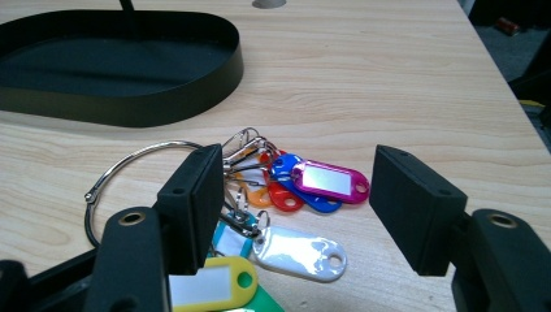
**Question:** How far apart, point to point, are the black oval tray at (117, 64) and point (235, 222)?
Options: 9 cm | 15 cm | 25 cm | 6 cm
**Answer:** 25 cm

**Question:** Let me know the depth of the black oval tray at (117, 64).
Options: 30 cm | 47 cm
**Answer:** 30 cm

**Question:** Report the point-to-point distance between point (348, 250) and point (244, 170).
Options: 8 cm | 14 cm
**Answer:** 8 cm

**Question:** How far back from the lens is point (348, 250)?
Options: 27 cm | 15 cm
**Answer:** 15 cm

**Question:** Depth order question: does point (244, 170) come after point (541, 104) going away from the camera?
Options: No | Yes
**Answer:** No

